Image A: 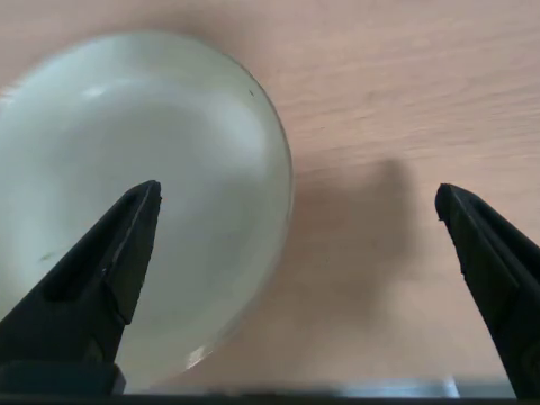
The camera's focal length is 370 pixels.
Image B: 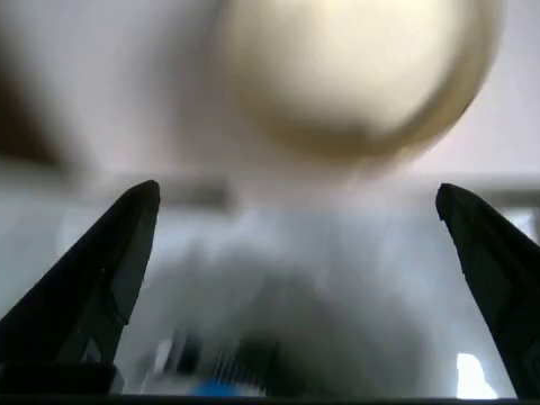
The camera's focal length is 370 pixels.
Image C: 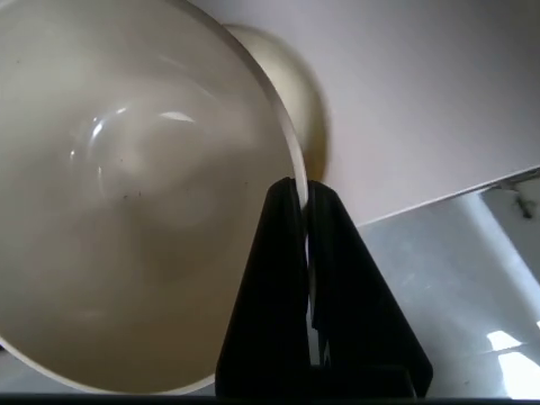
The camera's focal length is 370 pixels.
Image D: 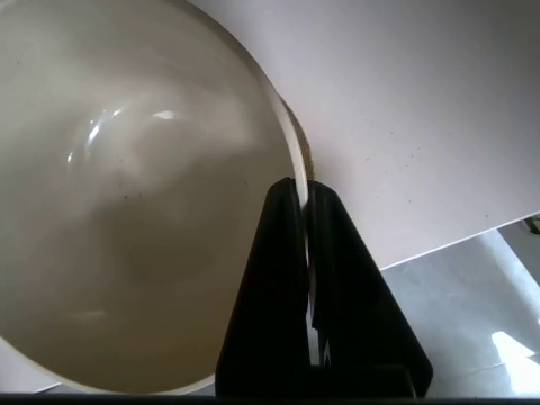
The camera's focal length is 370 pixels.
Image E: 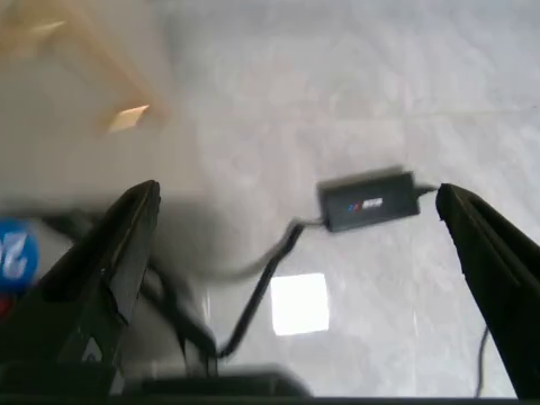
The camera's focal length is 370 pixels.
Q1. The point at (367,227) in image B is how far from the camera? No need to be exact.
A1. 58cm

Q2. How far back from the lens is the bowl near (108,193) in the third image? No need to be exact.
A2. 19cm

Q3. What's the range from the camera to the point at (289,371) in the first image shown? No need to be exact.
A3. 13cm

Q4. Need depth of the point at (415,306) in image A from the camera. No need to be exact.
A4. 13cm

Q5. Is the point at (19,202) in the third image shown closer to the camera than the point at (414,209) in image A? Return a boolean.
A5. false

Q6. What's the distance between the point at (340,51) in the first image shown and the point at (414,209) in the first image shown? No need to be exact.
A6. 7cm

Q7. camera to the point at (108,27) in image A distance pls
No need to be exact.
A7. 18cm

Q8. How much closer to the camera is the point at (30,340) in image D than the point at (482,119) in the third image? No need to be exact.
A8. 4cm

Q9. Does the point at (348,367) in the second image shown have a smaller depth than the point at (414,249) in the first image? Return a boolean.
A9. false

